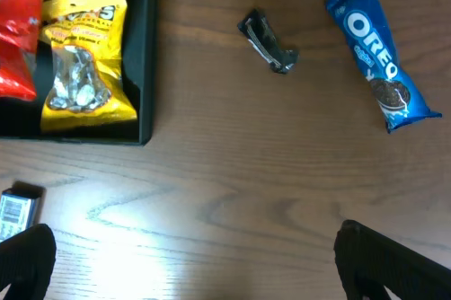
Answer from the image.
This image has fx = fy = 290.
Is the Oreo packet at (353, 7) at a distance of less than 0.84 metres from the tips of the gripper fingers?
Yes
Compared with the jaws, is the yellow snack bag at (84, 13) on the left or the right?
Left
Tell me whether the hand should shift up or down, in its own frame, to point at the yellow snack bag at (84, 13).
Up
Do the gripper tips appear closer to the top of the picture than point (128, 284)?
Yes
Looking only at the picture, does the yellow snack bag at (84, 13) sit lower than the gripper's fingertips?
No
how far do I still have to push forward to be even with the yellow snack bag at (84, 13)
253 millimetres
